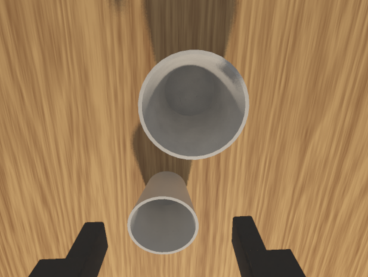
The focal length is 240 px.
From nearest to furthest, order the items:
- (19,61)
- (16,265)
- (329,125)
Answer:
(19,61), (329,125), (16,265)

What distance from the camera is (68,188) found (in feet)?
1.066

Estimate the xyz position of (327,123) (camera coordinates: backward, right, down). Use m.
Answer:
(-0.301, 0.180, -0.018)

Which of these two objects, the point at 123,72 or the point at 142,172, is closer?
the point at 123,72

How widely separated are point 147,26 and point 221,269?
1.184 ft

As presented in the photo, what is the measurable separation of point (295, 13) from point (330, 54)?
63 millimetres

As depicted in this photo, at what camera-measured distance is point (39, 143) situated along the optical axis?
0.302 meters

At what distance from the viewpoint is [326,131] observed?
0.998 ft

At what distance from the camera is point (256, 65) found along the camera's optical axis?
27.5 centimetres

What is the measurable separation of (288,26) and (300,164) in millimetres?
171

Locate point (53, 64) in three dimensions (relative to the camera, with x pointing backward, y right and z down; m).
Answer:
(-0.271, -0.145, -0.082)

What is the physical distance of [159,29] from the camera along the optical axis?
0.261 m

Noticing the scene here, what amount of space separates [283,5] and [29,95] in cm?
29.9

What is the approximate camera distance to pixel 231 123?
220 mm

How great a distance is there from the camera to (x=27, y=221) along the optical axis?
342 millimetres

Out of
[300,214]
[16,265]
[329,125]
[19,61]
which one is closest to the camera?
[19,61]

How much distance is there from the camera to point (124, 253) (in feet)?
1.200

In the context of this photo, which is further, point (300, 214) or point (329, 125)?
point (300, 214)

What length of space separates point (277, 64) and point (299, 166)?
138 mm

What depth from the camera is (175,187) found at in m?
0.273

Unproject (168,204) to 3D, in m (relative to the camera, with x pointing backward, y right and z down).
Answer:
(-0.332, -0.022, 0.091)

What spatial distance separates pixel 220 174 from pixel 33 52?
26.3cm
